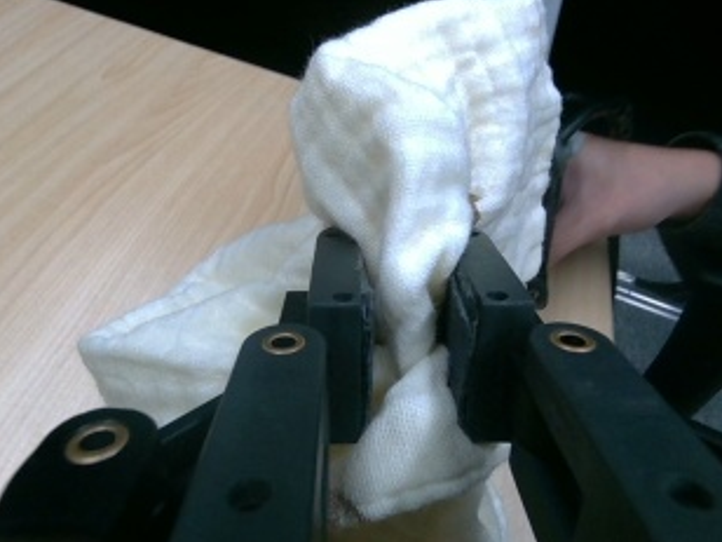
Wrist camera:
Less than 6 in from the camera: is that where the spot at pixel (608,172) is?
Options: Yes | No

No

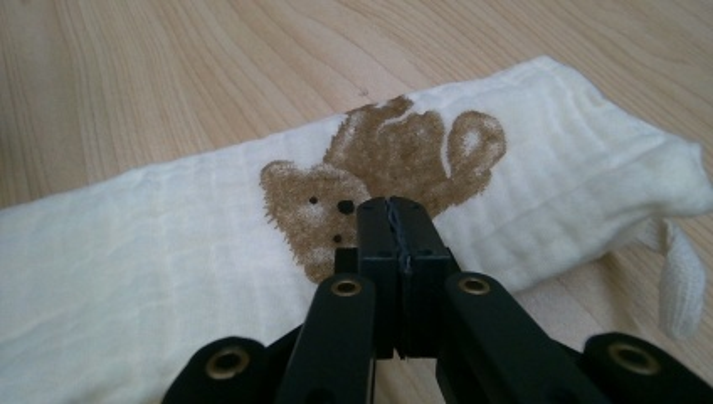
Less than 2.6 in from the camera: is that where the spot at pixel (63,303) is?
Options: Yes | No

No

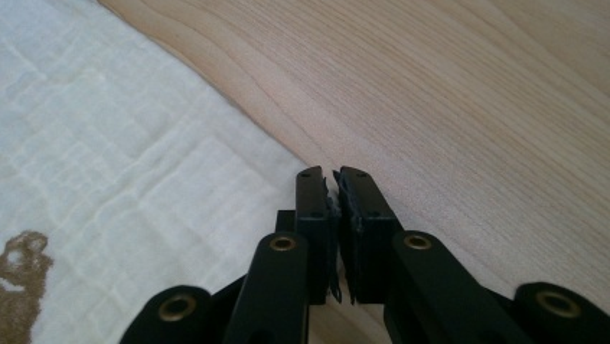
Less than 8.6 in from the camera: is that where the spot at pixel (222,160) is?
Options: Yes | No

Yes

